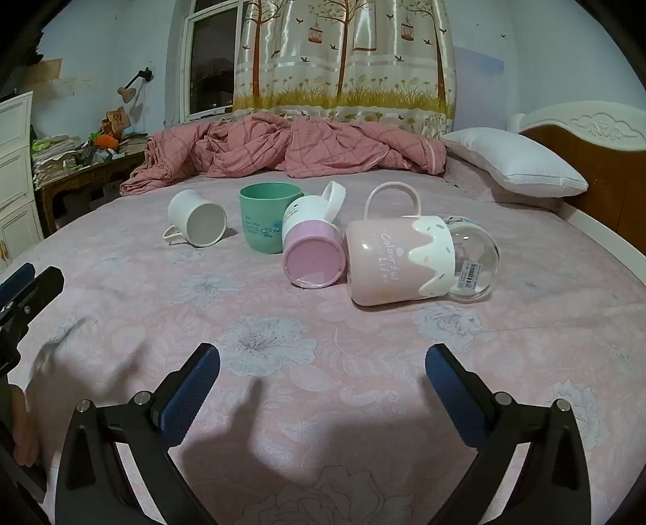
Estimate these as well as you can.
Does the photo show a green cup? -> Yes.
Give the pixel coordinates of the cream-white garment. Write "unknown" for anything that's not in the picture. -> unknown
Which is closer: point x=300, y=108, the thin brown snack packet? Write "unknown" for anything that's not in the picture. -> unknown
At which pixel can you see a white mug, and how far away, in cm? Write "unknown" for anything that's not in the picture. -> x=198, y=223, 34.1 centimetres
